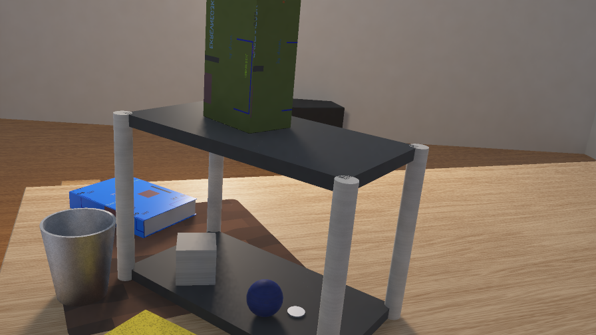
proximity winner the point at column 205, row 187 vs the cup at column 79, row 254: The cup at column 79, row 254
depth at the coin at column 296, row 312: 0.611 meters
the book at column 148, row 204 range from camera: 0.841 meters
closest between the ball at column 265, row 298 and the point at column 499, row 185: The ball at column 265, row 298
the point at column 225, row 319 depth (from camera): 0.589 meters
line length the cup at column 79, row 254 to the book at column 148, row 204: 0.260 meters
